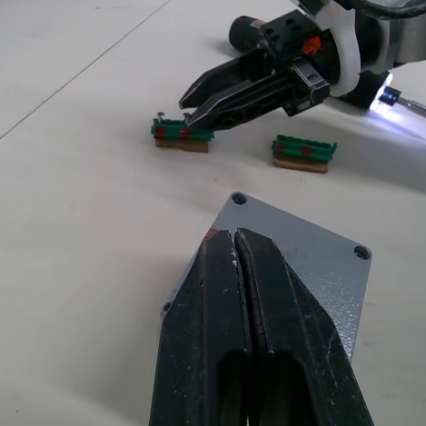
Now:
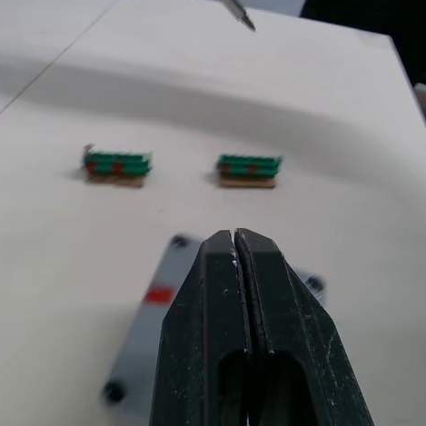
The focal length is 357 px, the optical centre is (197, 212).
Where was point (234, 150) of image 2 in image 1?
[292, 132]
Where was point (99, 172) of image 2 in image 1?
[168, 137]
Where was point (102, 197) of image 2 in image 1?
[167, 160]
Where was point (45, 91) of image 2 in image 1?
[122, 60]
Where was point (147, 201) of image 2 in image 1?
[207, 169]
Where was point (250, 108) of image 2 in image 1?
hidden
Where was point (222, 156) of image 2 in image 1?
[279, 136]
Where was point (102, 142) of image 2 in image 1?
[170, 111]
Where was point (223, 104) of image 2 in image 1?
hidden
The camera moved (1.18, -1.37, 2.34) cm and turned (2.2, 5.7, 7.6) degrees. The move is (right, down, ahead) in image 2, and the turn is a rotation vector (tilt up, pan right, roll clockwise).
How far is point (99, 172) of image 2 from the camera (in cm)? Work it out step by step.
Same point in image 1: (168, 137)
Lens distortion: small
Corrected for the turn = (168, 137) rotated by (-2.2, -5.7, -7.6) degrees = (123, 157)
Disparity in x = 123 - 99 = 24 px
Pixels from centre = 123 - 197 = -74 px
Depth = (focal length × move right - pixels from centre × move ahead) / disparity = (357 × 1.18 - (-74) × 2.34) / 24 = (421.26 - (-173.16)) / 24 = 594.42 / 24 = 24.8 cm
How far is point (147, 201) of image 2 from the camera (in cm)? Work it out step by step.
Same point in image 1: (207, 169)
Lens distortion: small
Corrected for the turn = (207, 169) rotated by (-2.2, -5.7, -7.6) degrees = (167, 184)
Disparity in x = 167 - 147 = 20 px
Pixels from centre = 167 - 197 = -30 px
Depth = (focal length × move right - pixels from centre × move ahead) / disparity = (357 × 1.18 - (-30) × 2.34) / 20 = (421.26 - (-70.2)) / 20 = 491.46 / 20 = 24.6 cm
